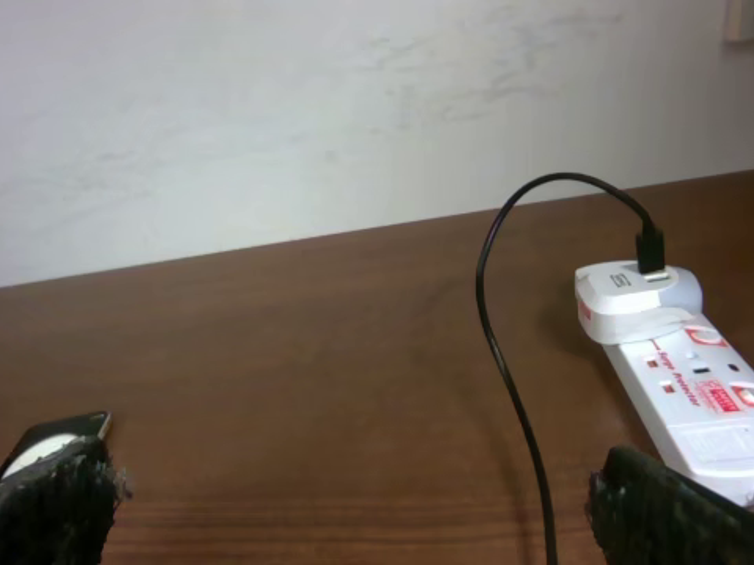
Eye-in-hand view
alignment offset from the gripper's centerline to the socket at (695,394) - right 7.2 inches / down 4.0 inches
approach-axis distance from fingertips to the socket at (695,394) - 6.2 inches
